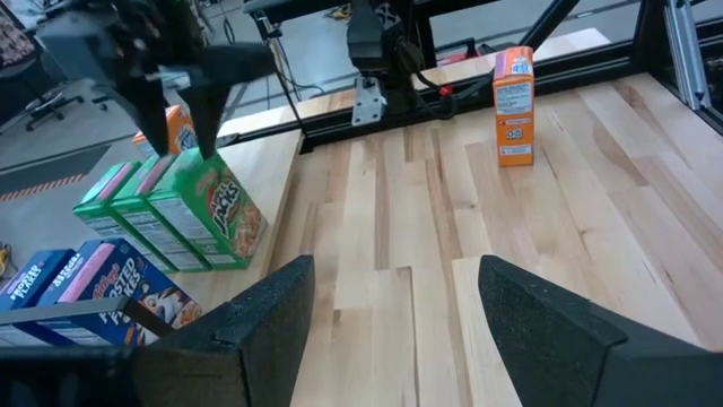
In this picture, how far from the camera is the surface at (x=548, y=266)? Along the camera's viewing axis, the surface at (x=548, y=266) is 0.360 m out.
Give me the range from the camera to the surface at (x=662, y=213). The image puts the surface at (x=662, y=213) at a depth of 0.365 m.
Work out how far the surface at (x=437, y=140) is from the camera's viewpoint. In this image, the depth of the surface at (x=437, y=140) is roughly 0.555 m.
